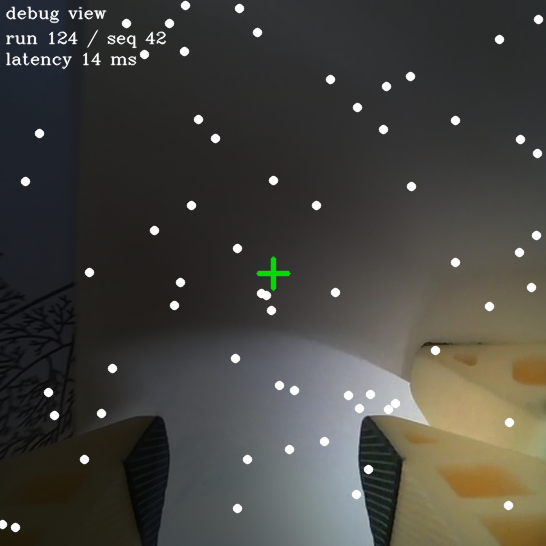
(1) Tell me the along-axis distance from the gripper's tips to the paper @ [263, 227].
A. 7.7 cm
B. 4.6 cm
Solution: B
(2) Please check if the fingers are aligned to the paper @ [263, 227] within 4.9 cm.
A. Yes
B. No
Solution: A
